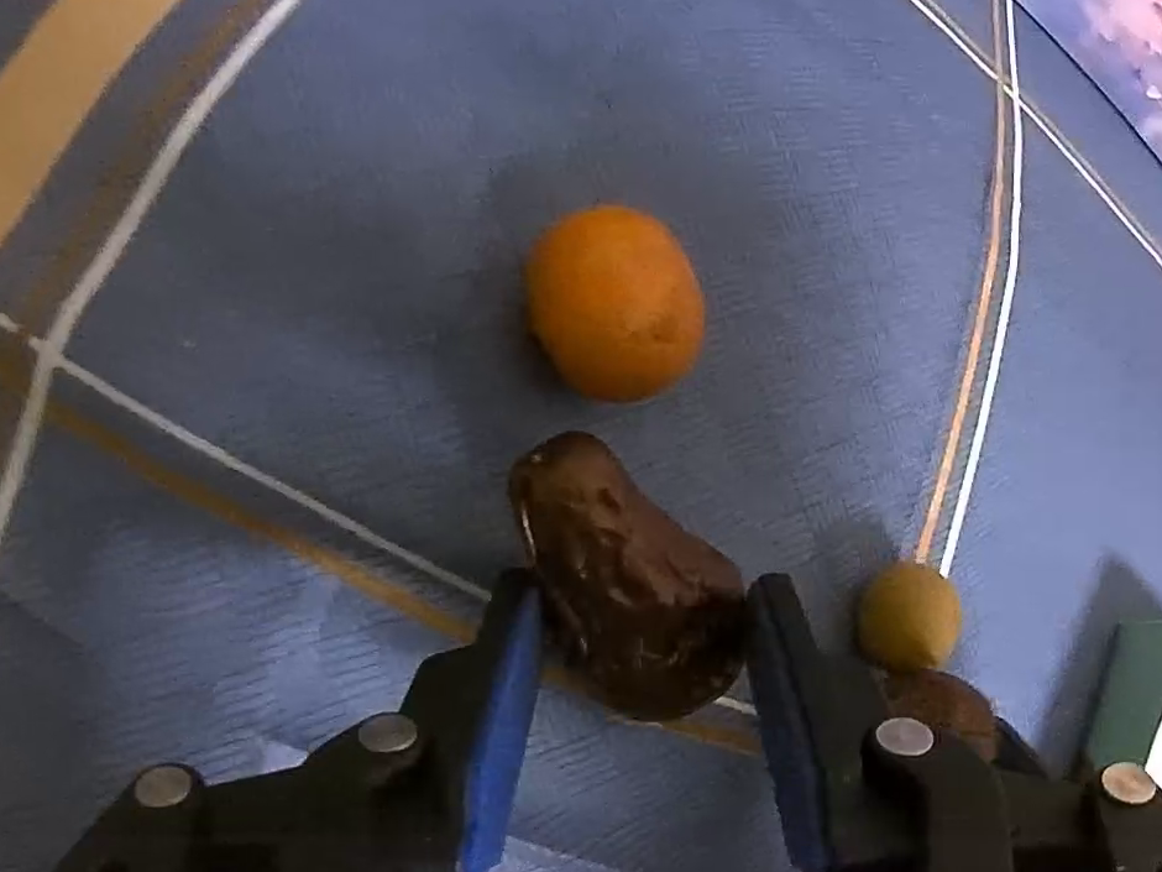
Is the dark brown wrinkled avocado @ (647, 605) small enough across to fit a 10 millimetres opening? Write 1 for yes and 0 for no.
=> 0
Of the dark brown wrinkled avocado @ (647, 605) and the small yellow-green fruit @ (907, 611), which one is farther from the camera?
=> The small yellow-green fruit
